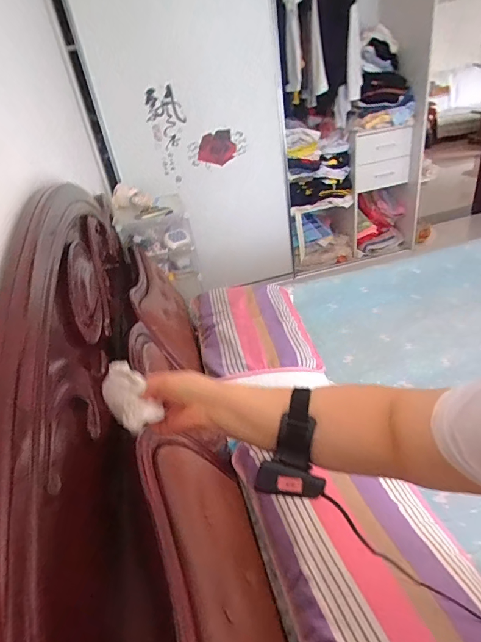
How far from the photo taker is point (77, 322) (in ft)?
2.426

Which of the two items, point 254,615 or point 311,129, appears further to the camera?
point 311,129

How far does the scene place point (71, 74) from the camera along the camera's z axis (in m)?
1.989

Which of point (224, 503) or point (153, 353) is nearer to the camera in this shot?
point (224, 503)

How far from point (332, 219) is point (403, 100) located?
764mm

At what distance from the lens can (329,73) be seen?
7.939ft

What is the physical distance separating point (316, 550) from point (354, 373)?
0.752 meters

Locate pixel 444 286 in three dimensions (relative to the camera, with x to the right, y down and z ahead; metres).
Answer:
(0.861, -0.145, 1.676)

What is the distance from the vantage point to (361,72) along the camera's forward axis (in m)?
2.398

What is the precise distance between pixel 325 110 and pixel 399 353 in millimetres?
1656

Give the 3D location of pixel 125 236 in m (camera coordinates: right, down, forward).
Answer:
(-0.475, -0.347, 1.675)

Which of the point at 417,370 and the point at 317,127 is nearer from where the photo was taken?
the point at 417,370

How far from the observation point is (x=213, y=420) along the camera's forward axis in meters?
0.438

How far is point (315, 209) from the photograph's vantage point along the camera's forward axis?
264.5 centimetres

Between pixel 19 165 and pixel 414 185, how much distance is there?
92.46 inches

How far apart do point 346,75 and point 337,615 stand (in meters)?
2.651

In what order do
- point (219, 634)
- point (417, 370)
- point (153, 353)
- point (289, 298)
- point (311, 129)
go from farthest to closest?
point (311, 129), point (289, 298), point (417, 370), point (153, 353), point (219, 634)

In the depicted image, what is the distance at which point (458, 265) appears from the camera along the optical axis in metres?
1.726

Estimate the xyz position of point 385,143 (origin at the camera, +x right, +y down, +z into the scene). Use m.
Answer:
(0.852, -1.037, 2.355)

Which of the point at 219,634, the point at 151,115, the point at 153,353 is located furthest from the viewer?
the point at 151,115

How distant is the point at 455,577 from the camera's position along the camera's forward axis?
2.227 feet

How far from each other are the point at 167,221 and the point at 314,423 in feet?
4.893

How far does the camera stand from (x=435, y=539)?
731 millimetres
